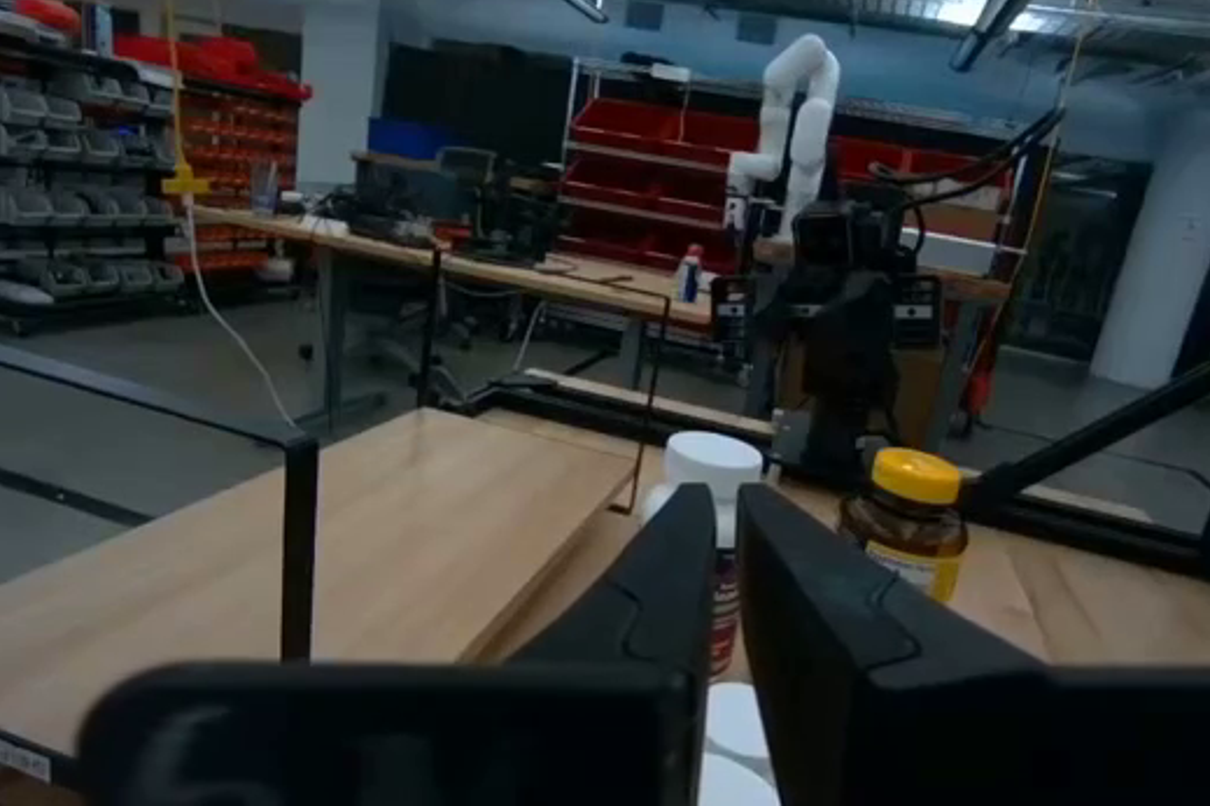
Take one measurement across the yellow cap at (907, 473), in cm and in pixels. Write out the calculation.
Physical size ~ 4.6 cm
Endpoints: (876, 463), (960, 491)
Size in pixels = sqrt((960 - 876)**2 + (491 - 463)**2) = 89 px
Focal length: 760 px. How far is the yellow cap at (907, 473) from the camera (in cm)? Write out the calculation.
Distance = focal length * physical size / size in pixels = 760 * 4.6 / 89 = 39.3 cm
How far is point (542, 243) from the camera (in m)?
3.228
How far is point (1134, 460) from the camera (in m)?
3.734
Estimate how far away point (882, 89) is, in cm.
451.9
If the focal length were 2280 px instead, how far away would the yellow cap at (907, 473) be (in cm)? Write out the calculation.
Distance = focal length * physical size / size in pixels = 2280 * 4.6 / 89 = 117.8 cm
